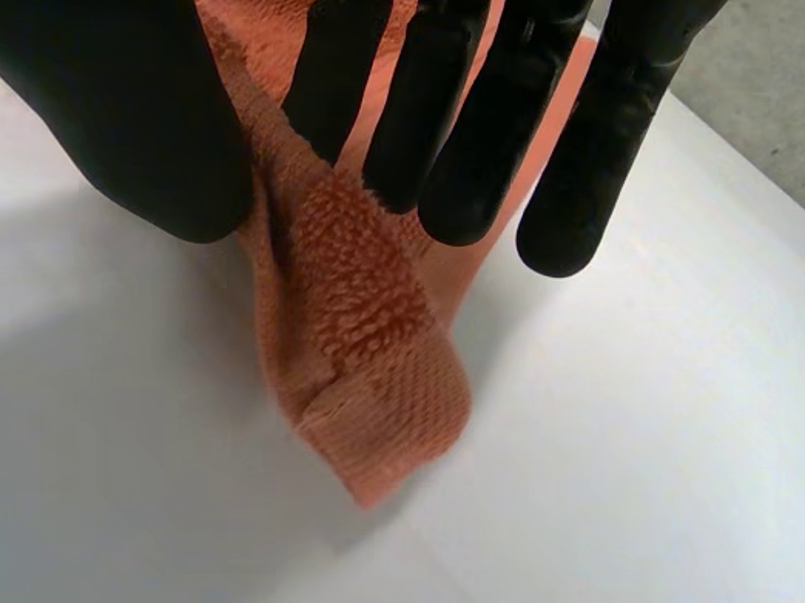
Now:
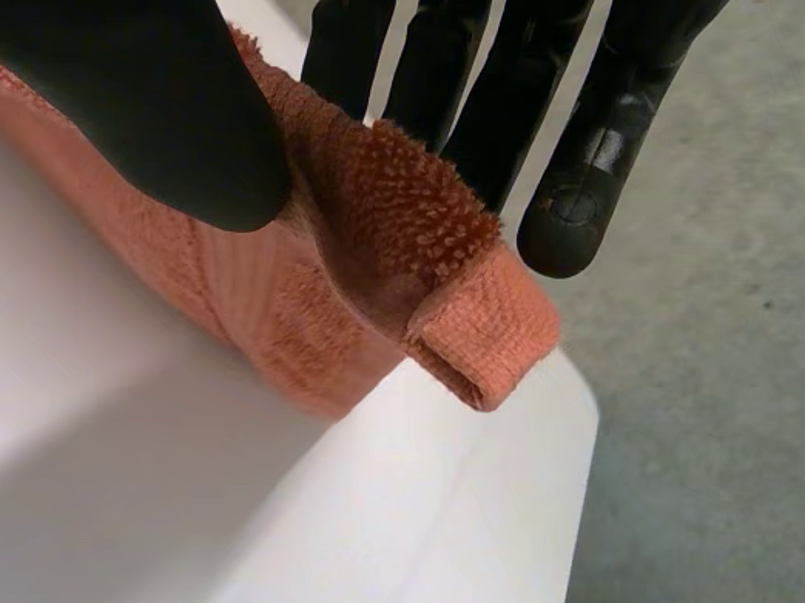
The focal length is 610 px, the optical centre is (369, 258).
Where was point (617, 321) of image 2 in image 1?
out of view
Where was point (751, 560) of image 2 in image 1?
out of view
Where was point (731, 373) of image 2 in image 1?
out of view
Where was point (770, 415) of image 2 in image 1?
out of view
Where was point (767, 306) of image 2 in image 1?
out of view
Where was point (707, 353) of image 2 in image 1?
out of view
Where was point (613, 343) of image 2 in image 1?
out of view
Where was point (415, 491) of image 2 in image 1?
out of view
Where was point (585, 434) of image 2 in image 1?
out of view
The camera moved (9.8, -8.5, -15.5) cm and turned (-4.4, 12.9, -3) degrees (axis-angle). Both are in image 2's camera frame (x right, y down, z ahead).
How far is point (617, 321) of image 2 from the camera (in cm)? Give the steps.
Match in image 1: out of view, so can't triangulate
Depth ~ 69.6 cm
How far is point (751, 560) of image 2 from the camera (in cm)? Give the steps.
Match in image 1: out of view, so can't triangulate
Depth ~ 71.7 cm
